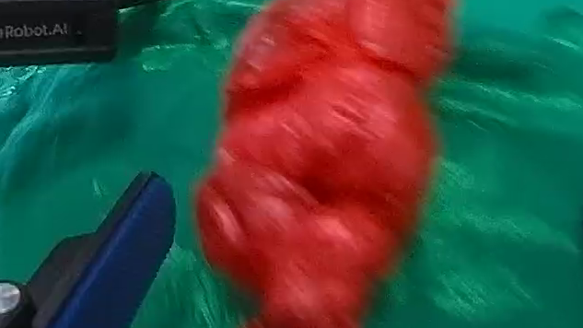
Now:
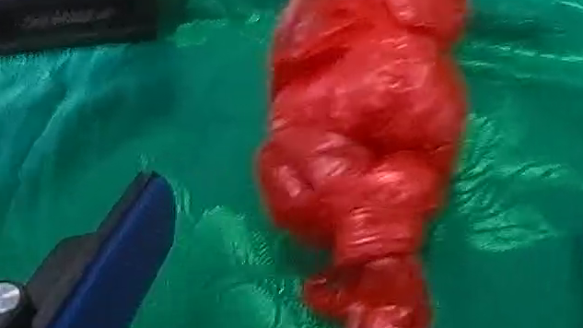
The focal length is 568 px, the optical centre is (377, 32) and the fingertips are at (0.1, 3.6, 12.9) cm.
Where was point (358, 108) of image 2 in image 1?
[308, 146]
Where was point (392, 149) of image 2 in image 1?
[340, 196]
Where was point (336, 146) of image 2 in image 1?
[279, 188]
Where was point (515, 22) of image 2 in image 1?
[500, 59]
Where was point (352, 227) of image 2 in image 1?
[285, 279]
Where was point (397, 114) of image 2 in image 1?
[350, 156]
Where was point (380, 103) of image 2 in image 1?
[332, 143]
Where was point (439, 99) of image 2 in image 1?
[403, 142]
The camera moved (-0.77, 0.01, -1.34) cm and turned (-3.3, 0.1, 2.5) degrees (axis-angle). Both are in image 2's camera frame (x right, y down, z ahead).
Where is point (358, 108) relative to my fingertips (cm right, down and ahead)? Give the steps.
Same point in image 1: (308, 146)
Lens distortion: small
Corrected for the turn = (308, 146) rotated by (3.3, -0.1, -2.5) degrees = (312, 115)
Disparity in x = 312 - 358 = -46 px
Pixels from centre = 312 - 377 = -65 px
Depth = (focal length × move right - pixels from centre × move ahead) / disparity = (568 × (-0.77) - (-65) × (-1.34)) / (-46) = (-437.36 - 87.1) / (-46) = -524.46 / (-46) = 11.4 cm
Right of the camera = (x - centre x) × depth / focal length = (358 - 377) × 11.4 / 568 = -0.4 cm
Down from the camera = (y - centre y) × depth / focal length = (108 - 32) × 11.4 / 568 = 1.5 cm
From the fingertips = (right, down, depth) - fingertips = (-0.4, 1.5, 11.4) - (0.1, 3.6, 12.9) = (-0.5, -2.1, -1.5) cm
Between the fingers? no
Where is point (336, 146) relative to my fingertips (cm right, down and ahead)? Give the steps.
Same point in image 1: (279, 188)
Lens distortion: small
Corrected for the turn = (279, 188) rotated by (3.3, -0.1, -2.5) degrees = (285, 157)
Disparity in x = 285 - 336 = -51 px
Pixels from centre = 285 - 377 = -92 px
Depth = (focal length × move right - pixels from centre × move ahead) / disparity = (568 × (-0.77) - (-92) × (-1.34)) / (-51) = (-437.36 - 123.28) / (-51) = -560.64 / (-51) = 11.0 cm
Right of the camera = (x - centre x) × depth / focal length = (336 - 377) × 11.0 / 568 = -0.8 cm
Down from the camera = (y - centre y) × depth / focal length = (146 - 32) × 11.0 / 568 = 2.2 cm
From the fingertips = (right, down, depth) - fingertips = (-0.8, 2.2, 11.0) - (0.1, 3.6, 12.9) = (-0.9, -1.4, -1.9) cm
Between the fingers? no
